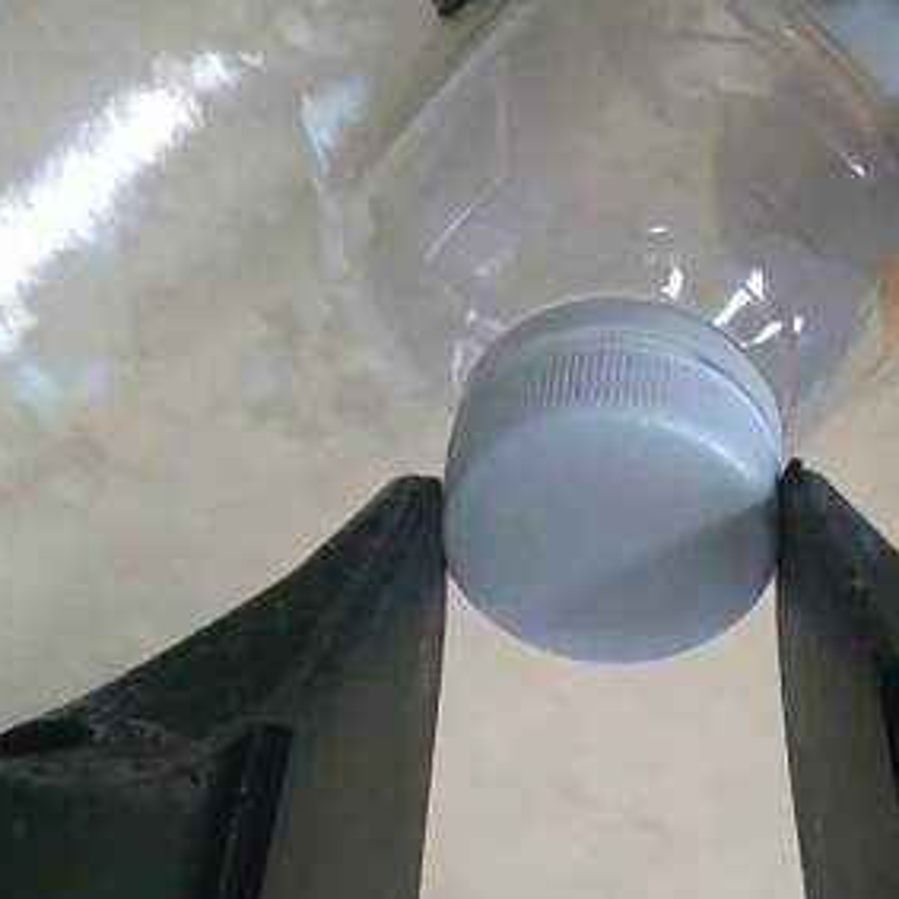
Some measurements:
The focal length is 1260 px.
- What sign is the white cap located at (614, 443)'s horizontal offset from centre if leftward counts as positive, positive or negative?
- Negative.
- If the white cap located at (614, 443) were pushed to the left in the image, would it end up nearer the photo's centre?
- Yes.
